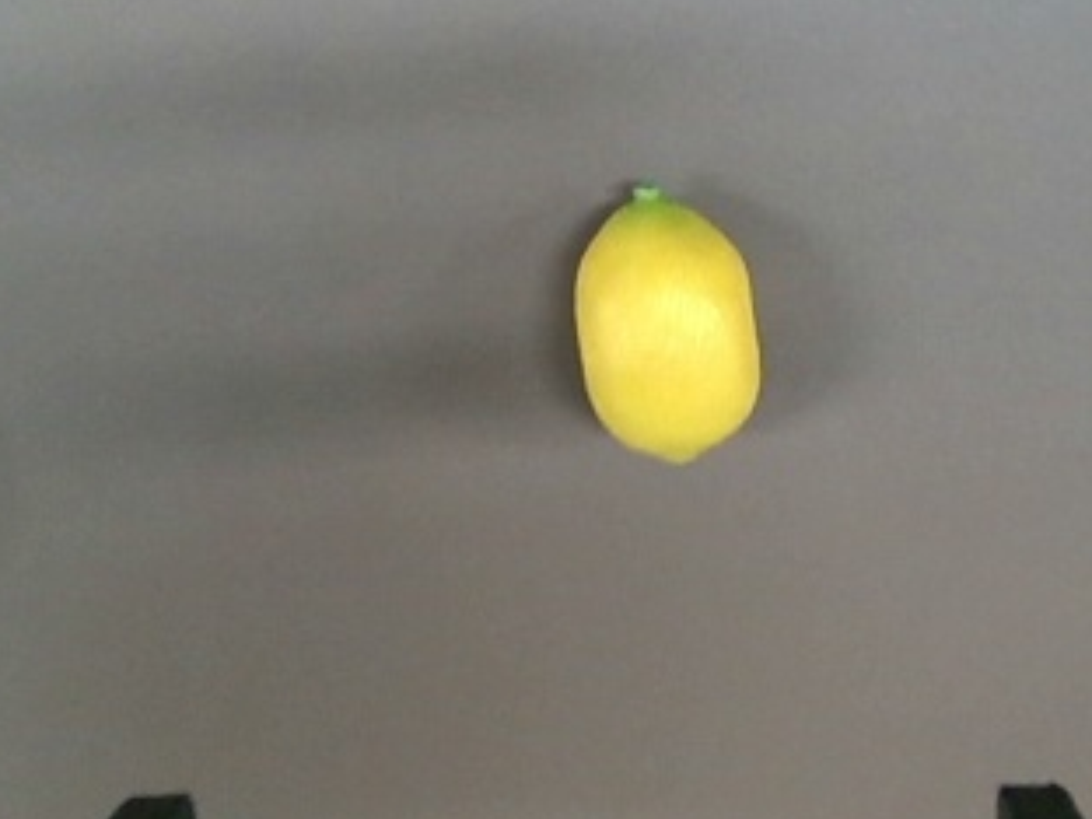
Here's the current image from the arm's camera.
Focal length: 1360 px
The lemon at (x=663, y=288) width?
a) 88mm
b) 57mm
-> b) 57mm
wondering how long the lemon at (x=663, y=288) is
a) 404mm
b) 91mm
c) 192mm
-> b) 91mm
